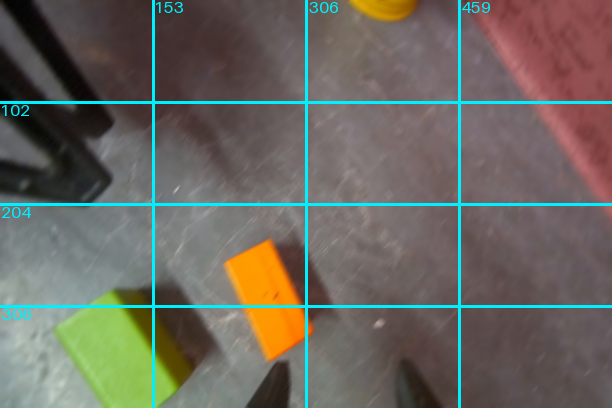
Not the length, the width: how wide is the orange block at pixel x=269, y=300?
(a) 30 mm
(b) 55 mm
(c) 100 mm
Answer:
a
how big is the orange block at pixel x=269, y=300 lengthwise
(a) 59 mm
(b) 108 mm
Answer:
a
